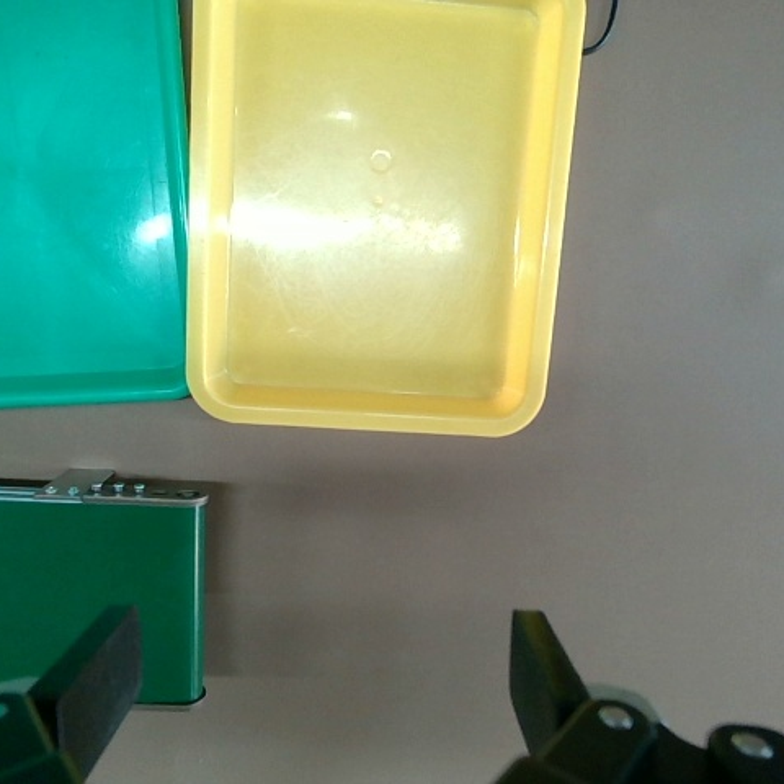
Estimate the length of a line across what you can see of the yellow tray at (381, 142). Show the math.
Actual size ≈ 26.3 cm
Edges: (191, 213), (562, 218)
Size in pixels = √((562 − 191)² + (218 − 213)²) = 371 px
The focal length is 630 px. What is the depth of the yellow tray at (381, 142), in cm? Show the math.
Depth = focal length × actual size ÷ size in pixels = 630 × 26.3 ÷ 371 = 44.7 cm
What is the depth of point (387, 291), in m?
0.480
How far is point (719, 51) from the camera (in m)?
0.463
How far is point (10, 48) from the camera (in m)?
0.440
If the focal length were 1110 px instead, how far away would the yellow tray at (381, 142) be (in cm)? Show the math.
Depth = focal length × actual size ÷ size in pixels = 1110 × 26.3 ÷ 371 = 78.7 cm
